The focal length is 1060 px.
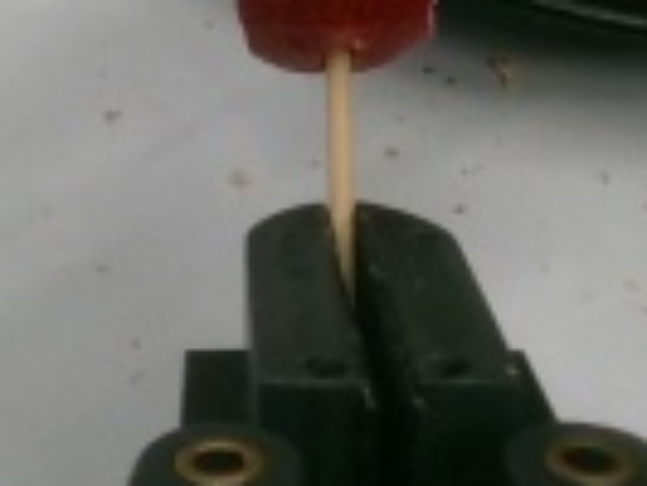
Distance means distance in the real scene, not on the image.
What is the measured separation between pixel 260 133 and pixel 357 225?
0.076 meters

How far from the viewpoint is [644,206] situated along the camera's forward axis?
183 millimetres

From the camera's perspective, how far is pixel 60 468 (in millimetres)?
136

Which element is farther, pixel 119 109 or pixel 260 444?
pixel 119 109

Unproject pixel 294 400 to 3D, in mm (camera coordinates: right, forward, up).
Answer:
(-2, 77, -12)

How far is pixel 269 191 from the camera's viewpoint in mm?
169

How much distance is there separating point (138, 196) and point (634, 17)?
0.279 feet

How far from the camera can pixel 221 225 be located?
16.3 centimetres

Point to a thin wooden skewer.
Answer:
(338, 138)

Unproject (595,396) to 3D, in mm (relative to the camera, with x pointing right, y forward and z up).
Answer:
(39, 159, -22)

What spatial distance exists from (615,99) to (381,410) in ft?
0.418

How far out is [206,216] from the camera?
0.536 feet

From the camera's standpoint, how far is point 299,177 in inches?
6.76

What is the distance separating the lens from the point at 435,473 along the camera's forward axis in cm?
7.7

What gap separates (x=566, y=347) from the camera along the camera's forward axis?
163 mm

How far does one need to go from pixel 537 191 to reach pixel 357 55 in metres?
0.088

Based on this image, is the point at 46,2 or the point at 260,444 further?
the point at 46,2
